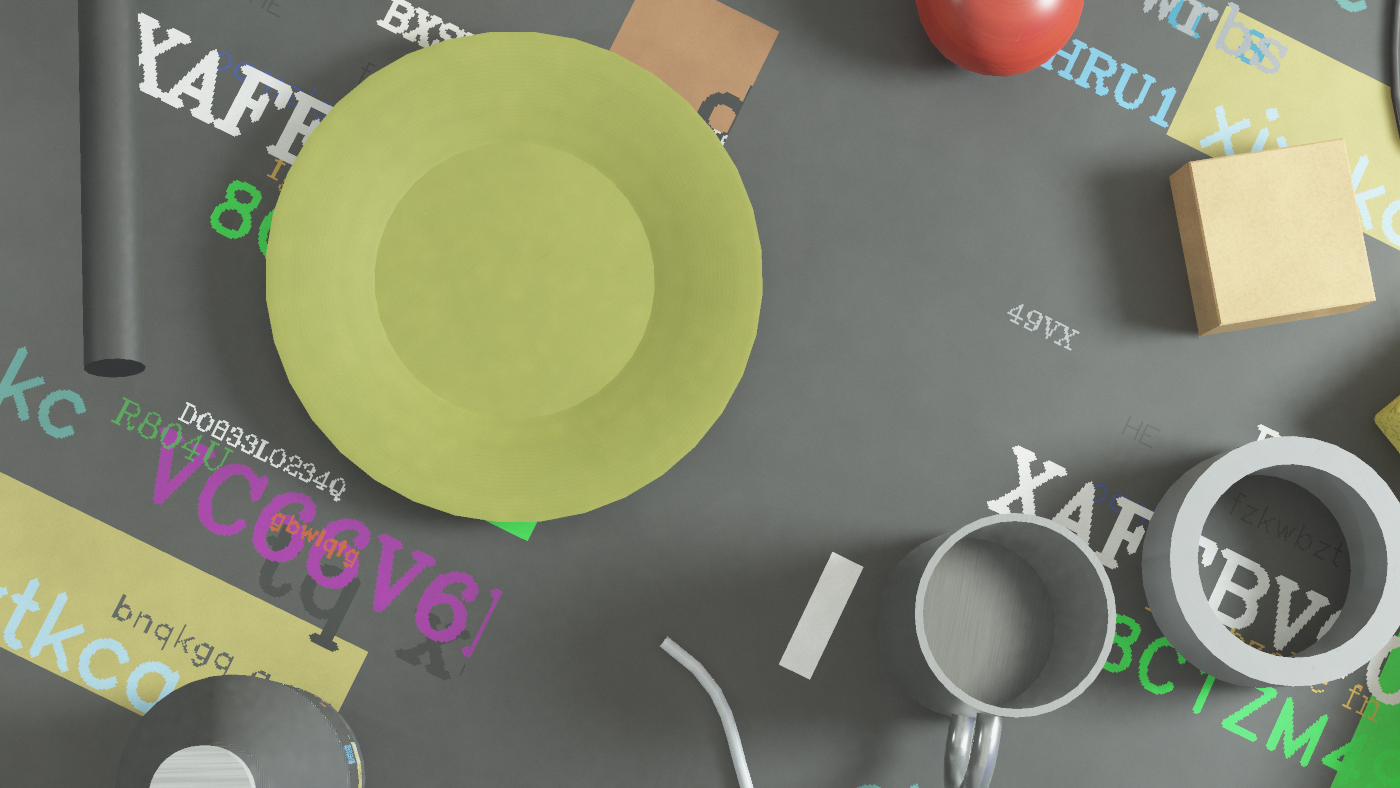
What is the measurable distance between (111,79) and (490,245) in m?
0.178

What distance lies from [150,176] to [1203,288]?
0.427 meters

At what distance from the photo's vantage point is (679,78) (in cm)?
119.2

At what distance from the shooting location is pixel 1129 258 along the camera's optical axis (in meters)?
1.198

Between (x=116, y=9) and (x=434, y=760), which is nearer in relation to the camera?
(x=116, y=9)

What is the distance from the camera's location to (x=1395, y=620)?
1141 mm

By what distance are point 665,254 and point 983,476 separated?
0.158 metres

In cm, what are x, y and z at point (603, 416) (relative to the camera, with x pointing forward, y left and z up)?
(116.5, 3.9, -0.9)

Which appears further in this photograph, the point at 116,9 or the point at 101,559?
the point at 101,559

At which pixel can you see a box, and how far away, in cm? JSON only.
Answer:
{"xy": [1271, 236], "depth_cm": 116.9}

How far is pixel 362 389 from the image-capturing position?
115.5 cm

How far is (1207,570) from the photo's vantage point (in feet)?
3.890

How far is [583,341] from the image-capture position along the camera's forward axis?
3.844 feet

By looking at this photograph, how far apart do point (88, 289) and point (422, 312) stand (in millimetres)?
164

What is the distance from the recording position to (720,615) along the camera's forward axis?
116.8 centimetres

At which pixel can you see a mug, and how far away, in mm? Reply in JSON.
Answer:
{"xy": [995, 630], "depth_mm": 1172}

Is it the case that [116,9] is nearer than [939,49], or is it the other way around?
[116,9]

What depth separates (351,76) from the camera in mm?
1181

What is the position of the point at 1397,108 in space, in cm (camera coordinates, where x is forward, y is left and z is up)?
(121.1, -29.0, 11.9)
